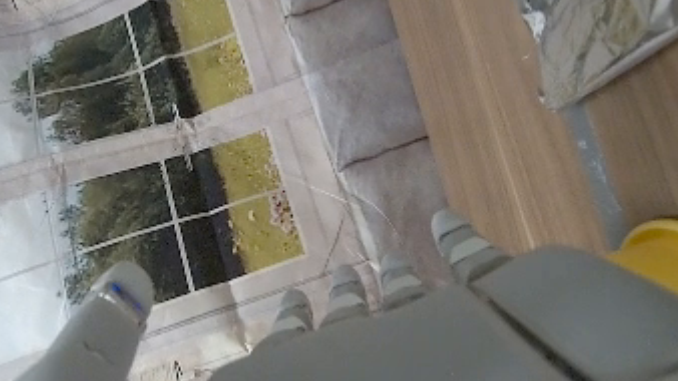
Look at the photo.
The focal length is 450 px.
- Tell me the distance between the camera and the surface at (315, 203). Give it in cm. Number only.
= 50.1
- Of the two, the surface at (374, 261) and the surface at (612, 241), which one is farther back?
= surface at (374, 261)
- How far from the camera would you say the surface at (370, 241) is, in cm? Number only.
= 49.8
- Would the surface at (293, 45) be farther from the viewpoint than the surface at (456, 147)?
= Yes
